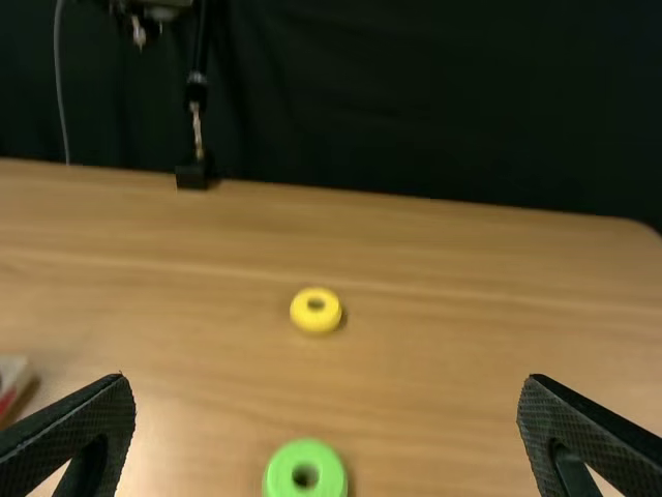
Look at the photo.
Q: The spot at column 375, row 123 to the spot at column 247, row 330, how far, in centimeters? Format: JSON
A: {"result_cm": 44.2}
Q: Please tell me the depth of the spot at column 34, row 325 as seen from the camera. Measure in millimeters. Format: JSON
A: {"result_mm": 359}
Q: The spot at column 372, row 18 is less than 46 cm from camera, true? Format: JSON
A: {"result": false}
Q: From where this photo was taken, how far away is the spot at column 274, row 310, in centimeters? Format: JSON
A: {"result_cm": 40.0}
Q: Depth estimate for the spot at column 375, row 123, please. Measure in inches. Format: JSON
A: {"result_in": 26.4}
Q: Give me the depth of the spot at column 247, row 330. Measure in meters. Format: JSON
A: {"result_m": 0.373}
